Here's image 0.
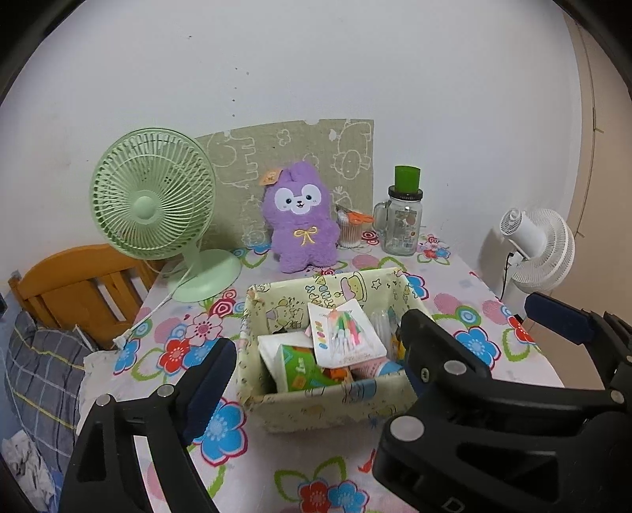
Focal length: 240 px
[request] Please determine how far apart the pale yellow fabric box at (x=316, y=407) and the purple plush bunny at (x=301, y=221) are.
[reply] 34.5 cm
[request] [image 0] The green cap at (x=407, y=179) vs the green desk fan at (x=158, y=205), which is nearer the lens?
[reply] The green desk fan
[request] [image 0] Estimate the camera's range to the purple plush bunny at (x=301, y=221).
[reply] 45.0 cm
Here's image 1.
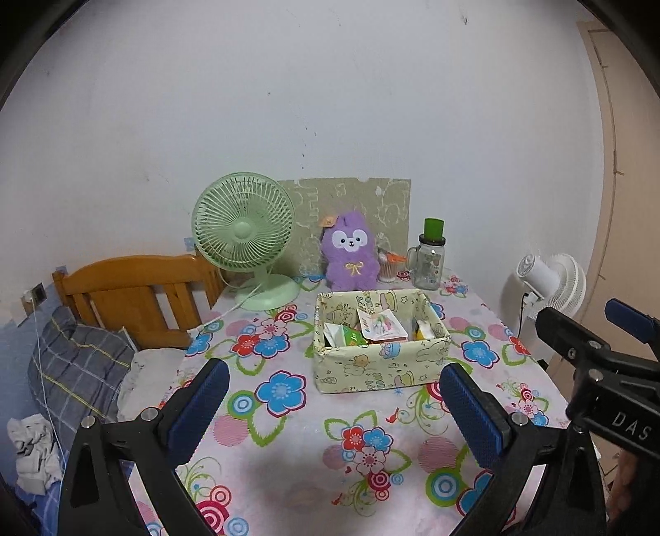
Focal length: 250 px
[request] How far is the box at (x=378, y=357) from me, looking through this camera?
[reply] 33.1 cm
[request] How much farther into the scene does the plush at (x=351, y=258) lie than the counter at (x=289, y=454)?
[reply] 34.9 cm
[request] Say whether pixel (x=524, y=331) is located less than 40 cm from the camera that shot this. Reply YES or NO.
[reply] NO
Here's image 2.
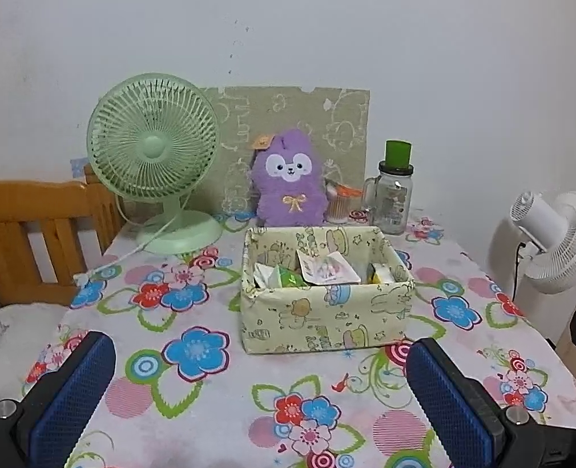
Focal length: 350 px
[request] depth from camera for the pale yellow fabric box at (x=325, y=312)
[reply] 38.0 cm
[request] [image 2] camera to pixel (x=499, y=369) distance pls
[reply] 37.2 cm
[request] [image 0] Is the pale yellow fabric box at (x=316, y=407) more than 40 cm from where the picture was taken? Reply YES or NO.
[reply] NO
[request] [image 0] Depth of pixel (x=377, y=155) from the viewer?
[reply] 51.2 cm
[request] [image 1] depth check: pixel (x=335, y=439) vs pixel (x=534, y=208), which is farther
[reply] Pixel (x=534, y=208)
